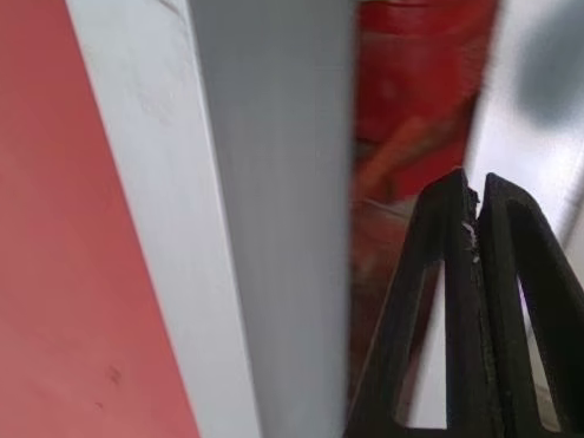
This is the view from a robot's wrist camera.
The depth of pixel 72,109 is 152 mm.
In camera coordinates, pixel 205,292 has a depth of 171 mm.
Pixel 229,334 sits 180 mm from the camera.
Pixel 231,300 has a depth from the camera of 168 mm.
Measured in 3D, the distance from pixel 229,334 to pixel 205,292 is 15 mm.
